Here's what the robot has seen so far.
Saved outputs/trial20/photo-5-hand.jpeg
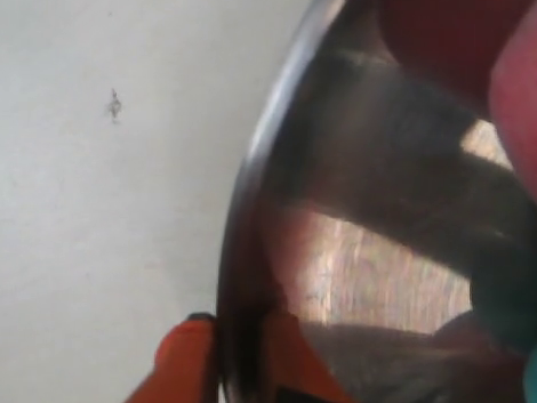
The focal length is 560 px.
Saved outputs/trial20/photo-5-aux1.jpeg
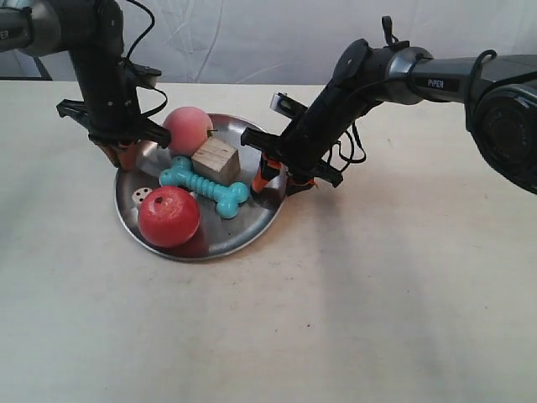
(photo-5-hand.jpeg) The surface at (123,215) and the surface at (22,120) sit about 3.7 centimetres from each other.
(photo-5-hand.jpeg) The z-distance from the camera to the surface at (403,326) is 13.6 centimetres.
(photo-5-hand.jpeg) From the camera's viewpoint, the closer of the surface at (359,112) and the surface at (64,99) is the surface at (359,112).
